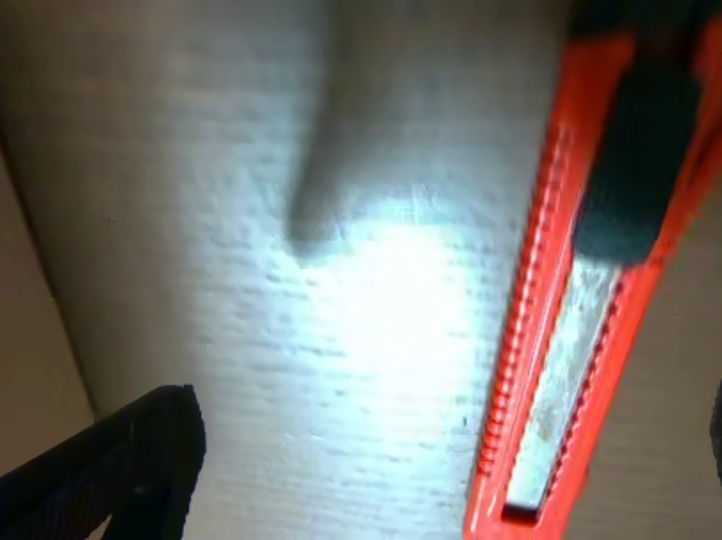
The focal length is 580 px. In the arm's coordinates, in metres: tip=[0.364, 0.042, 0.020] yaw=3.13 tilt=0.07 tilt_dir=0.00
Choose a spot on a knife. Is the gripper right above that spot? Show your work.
Knife: at (621, 257)
Going straight down, the gripper lands at: (448, 316)
Error right in the picture ≈ 0.030 m
Error up in the picture ≈ 0.022 m
Picture right, in the arm's axes = (cos(yaw), sin(yaw)) = (cos(3.13), sin(3.13)) = (-1.000, 0.012)
Picture up, in the arm's axes = (-sin(yaw), cos(yaw)) = (-0.012, -1.000)
Move = error right × picture right + error up × picture up = 0.030 × (-1.000, 0.012) + 0.022 × (-0.012, -1.000) = (-0.030, -0.022) m
Goal = tip + move = (0.364, 0.042) + (-0.030, -0.022) = (0.334, 0.020) m
Length of the move = √((-0.030)² + (-0.022)²) = 0.037 m
Lined up (within 0.02 m)? 0.037 ≥ 0.02, so no
